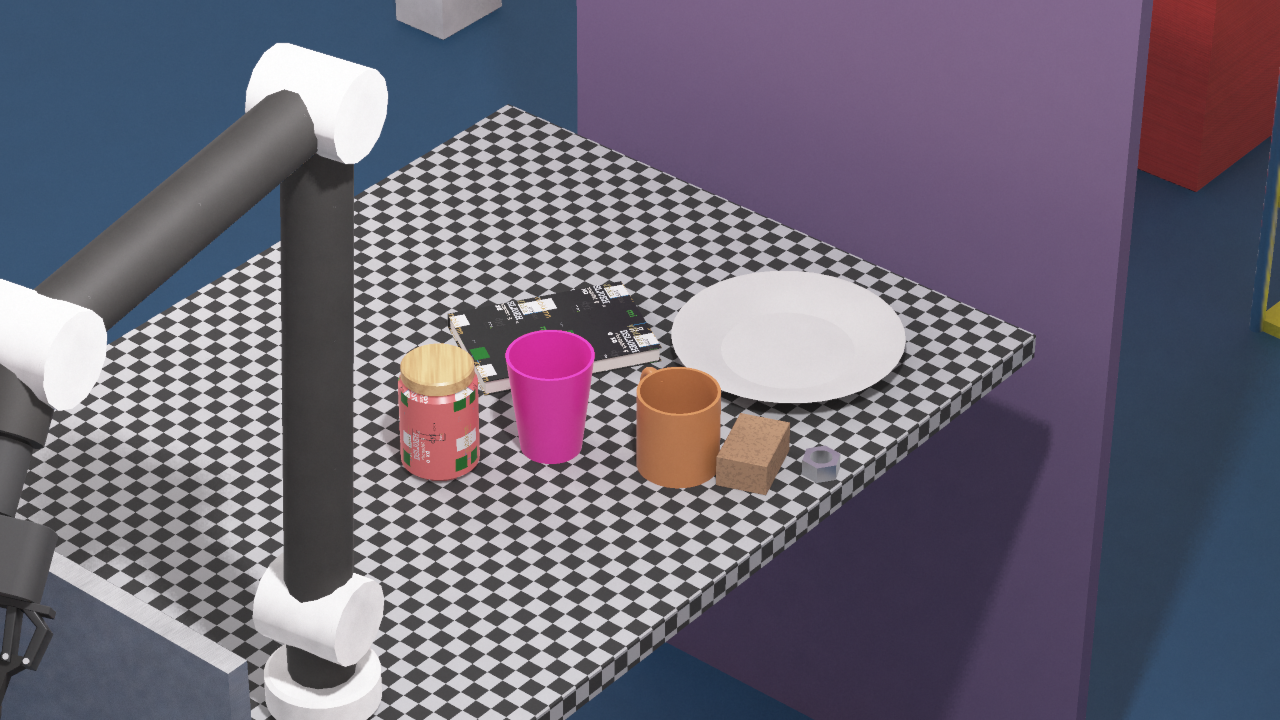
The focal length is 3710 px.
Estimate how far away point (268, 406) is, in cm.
350.7
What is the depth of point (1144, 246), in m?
5.127
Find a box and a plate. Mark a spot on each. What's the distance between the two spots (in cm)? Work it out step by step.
Box: pixel (752, 454), depth ≈ 338.9 cm
Plate: pixel (789, 336), depth ≈ 359.8 cm
Gap across the image ≈ 11.7 cm
Depth gap = 359.8 − 338.9 = 20.9 cm
Straight-line distance = √(gap across the image² + depth gap²) = √(11.7² + 20.9²) = 24.0 cm
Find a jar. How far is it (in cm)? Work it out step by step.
Pixel: (438, 412)
Opposite edges: (436, 343), (441, 480)
Apparent size = √((441 − 436)² + (480 − 343)²) = 137 px
Actual size ≈ 12.6 cm
Distance = focal length × actual size / apparent size = 3710 × 12.6 / 137 = 341.2 cm
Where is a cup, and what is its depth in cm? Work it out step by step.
Pixel: (550, 393)
Opposite edges: (550, 330), (550, 463)
Apparent size = 463 − 330 = 133 px
Actual size ≈ 12.3 cm
Distance = focal length × actual size / apparent size = 3710 × 12.3 / 133 = 343.1 cm
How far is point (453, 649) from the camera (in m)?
3.211
